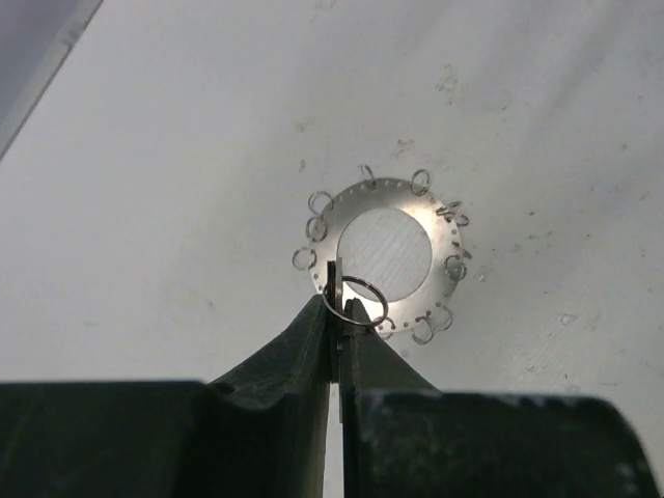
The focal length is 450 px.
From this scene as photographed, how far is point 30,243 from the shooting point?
1.598 ft

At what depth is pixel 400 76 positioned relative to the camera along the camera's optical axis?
0.412 m

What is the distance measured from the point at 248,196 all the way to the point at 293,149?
62 millimetres

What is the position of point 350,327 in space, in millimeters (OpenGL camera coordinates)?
(5, -21, -119)

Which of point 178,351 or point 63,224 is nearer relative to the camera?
point 178,351

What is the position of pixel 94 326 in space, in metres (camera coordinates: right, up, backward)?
(-0.241, -0.079, -0.467)

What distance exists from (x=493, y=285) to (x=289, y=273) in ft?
0.608

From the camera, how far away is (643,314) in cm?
36.1

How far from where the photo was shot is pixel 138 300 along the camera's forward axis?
458mm

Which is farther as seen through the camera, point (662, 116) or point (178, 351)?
point (178, 351)

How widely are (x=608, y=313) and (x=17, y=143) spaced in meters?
0.611

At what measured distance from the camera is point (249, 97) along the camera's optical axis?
1.450 ft

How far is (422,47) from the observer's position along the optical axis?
1.340 feet

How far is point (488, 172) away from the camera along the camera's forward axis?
392 mm

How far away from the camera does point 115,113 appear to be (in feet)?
1.551

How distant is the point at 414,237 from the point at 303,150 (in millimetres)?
133

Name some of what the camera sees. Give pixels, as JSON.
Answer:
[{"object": "keyring", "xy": [441, 244]}, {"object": "thin silvery key", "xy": [338, 282]}]

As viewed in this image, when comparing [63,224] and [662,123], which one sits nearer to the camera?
[662,123]
